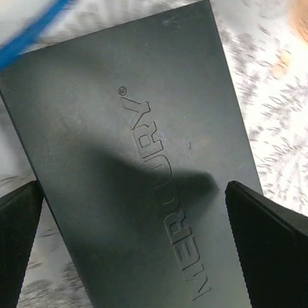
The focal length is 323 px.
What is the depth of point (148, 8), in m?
0.162
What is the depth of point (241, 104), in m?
0.187
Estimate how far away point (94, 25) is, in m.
0.154
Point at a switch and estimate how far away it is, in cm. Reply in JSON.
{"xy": [120, 133], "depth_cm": 13.7}
